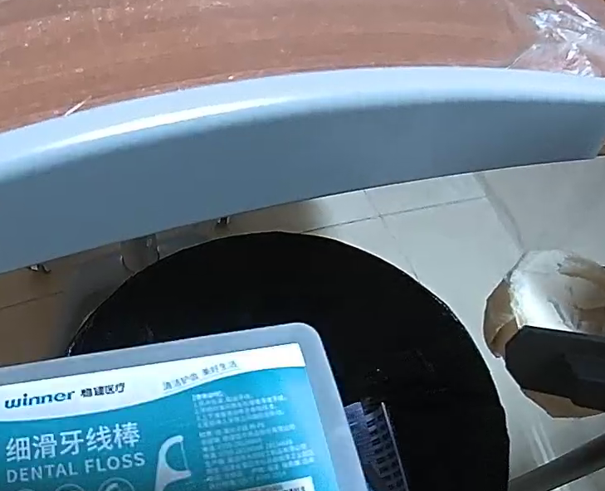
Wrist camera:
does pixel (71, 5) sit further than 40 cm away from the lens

No

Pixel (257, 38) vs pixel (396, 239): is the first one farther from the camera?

No

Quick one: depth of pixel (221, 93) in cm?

11.5 cm

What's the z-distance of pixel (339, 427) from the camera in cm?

10.2 cm

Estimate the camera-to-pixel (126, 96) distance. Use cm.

14.2 cm

